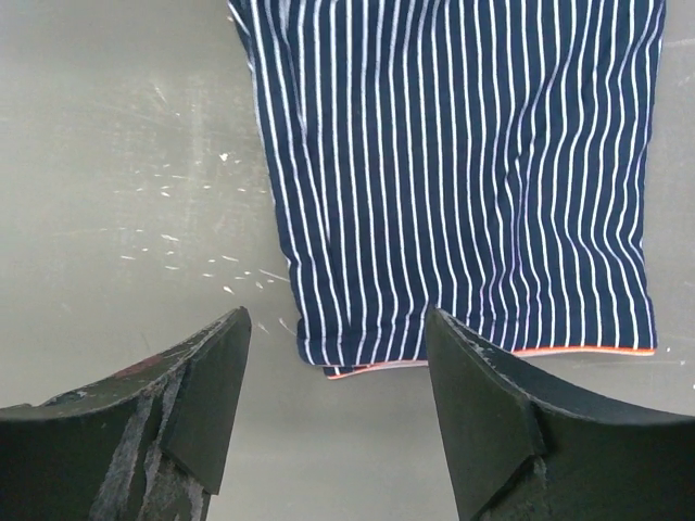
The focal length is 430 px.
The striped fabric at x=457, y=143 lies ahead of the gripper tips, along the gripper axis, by 74 mm.
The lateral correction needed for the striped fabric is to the right.
